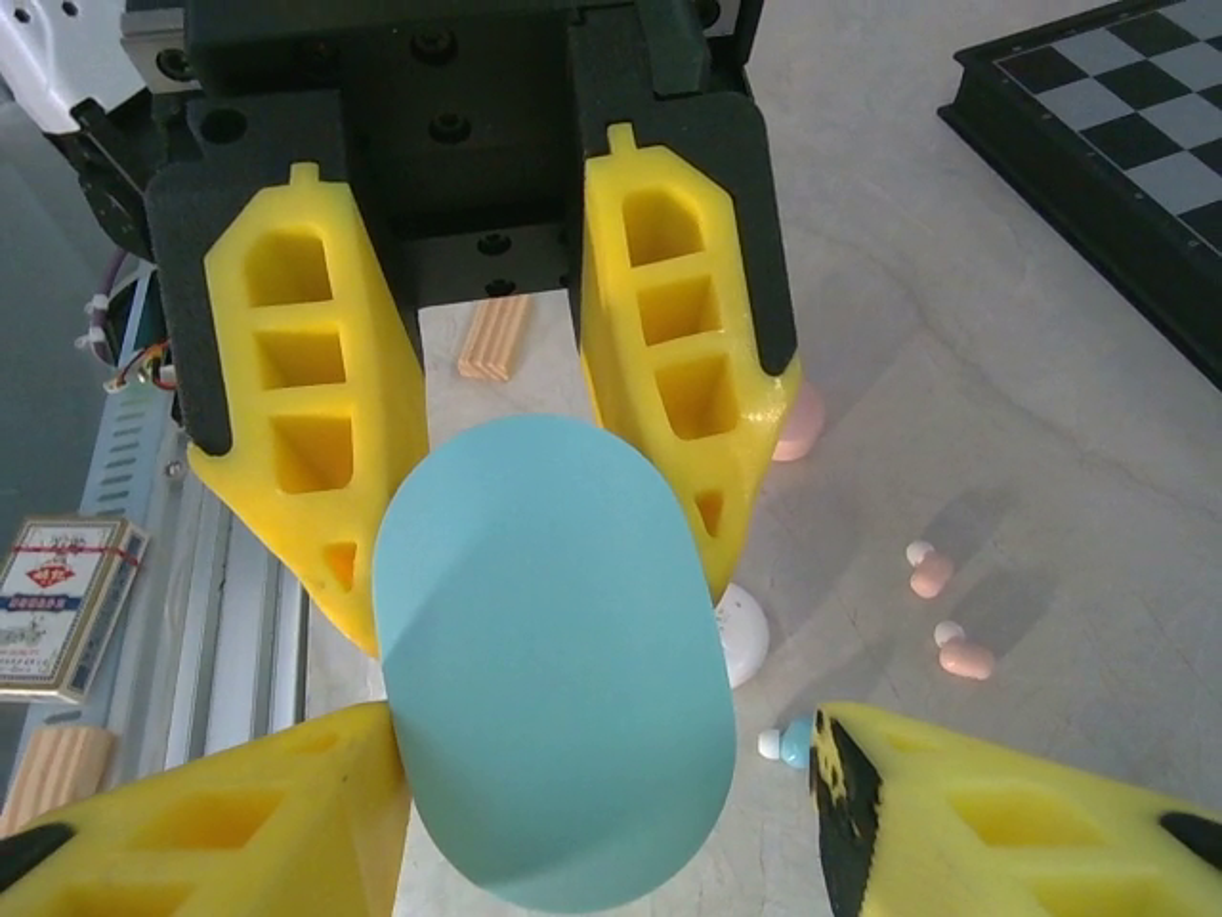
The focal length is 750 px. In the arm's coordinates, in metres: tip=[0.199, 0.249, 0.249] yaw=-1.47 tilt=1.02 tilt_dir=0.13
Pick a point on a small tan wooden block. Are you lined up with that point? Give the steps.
Small tan wooden block: at (493, 339)
Spot straight below the gripper: (614, 744)
Error right in the picture ≈ -0.076 m
Error up in the picture ≈ 0.271 m
Picture right, in the arm's axes = (cos(yaw), sin(yaw)) = (cos(-1.47), sin(-1.47)) = (0.101, -0.995)
Picture up, in the arm's axes = (-sin(yaw), cos(yaw)) = (0.995, 0.101)
Move = error right * picture right + error up * picture up = -0.076 * (0.101, -0.995) + 0.271 * (0.995, 0.101) = (0.262, 0.103) m
New position = tip + move = (0.199, 0.249) + (0.262, 0.103) = (0.461, 0.352) m
Distance to move = sqrt(0.262^2 + 0.103^2) = 0.282 m
Lined up (within 0.02 m)? 0.282 >= 0.02, so no
